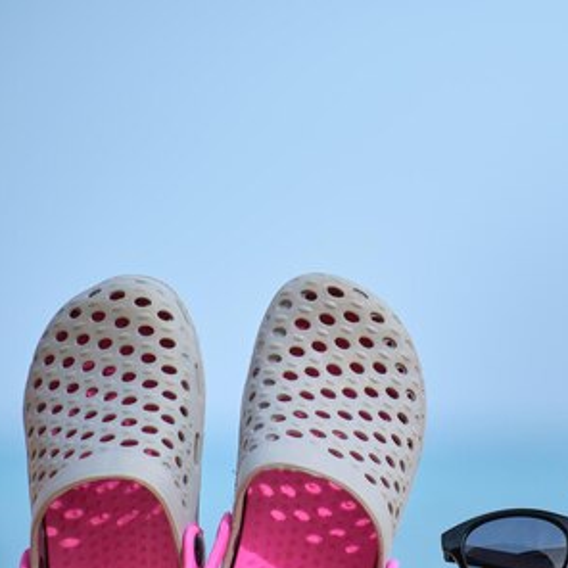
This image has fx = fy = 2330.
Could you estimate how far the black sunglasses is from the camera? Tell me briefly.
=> Its depth is about 127.7 centimeters.
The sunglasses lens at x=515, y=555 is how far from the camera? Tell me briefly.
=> Depth: 128.1 centimeters.
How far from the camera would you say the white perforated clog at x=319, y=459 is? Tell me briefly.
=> 115.8 centimeters from the camera.
